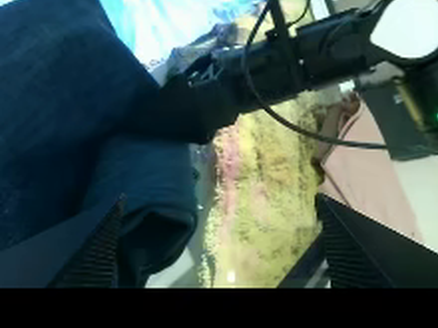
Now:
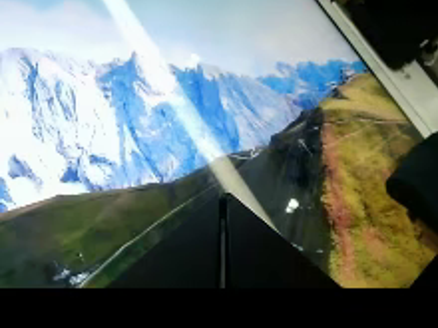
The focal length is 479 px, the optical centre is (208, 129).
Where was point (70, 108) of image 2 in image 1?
out of view
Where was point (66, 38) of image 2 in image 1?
out of view
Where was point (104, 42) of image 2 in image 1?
out of view
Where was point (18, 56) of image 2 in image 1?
out of view
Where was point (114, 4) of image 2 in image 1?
out of view
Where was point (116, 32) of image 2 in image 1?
out of view
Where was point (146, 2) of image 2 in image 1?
out of view
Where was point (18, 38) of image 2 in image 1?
out of view
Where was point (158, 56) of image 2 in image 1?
out of view
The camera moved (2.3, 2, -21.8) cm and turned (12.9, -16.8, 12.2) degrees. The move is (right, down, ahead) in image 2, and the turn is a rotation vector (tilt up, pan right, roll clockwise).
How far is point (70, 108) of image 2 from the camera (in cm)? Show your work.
Match in image 1: out of view, so can't triangulate
Depth: about 62.2 cm
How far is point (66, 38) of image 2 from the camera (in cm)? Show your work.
Match in image 1: out of view, so can't triangulate
Depth: about 68.0 cm
